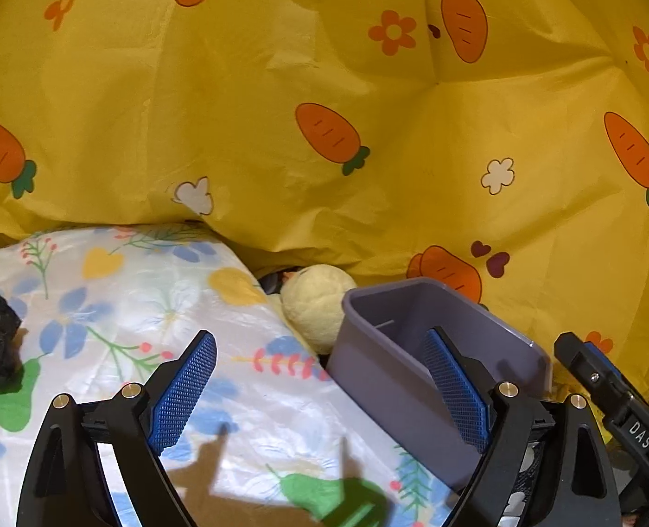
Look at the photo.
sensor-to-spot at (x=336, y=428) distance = 217 millimeters.
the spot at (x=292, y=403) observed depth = 230 millimeters.
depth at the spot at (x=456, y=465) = 174 millimeters.
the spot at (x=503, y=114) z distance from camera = 366 millimeters.
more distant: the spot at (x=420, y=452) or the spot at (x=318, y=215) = The spot at (x=318, y=215).
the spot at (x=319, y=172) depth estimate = 482 millimeters.
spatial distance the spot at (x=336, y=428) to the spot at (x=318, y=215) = 396 millimeters.
